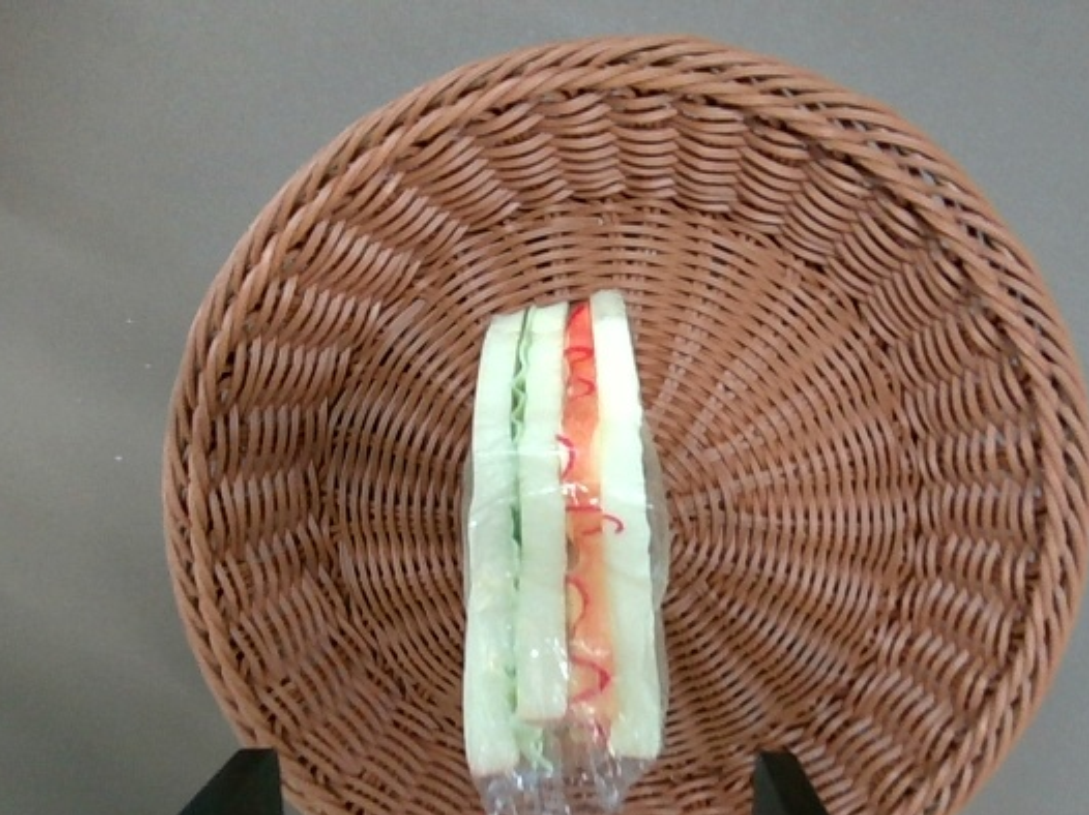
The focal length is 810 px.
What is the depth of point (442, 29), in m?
0.27
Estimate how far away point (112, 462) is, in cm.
31.0
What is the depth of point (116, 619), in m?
0.32
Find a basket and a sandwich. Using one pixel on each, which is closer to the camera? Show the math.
Basket: at (889, 474), depth ≈ 28.7 cm
Sandwich: at (555, 559), depth ≈ 21.1 cm
Compare the depths: 21.1 < 28.7
Answer: sandwich
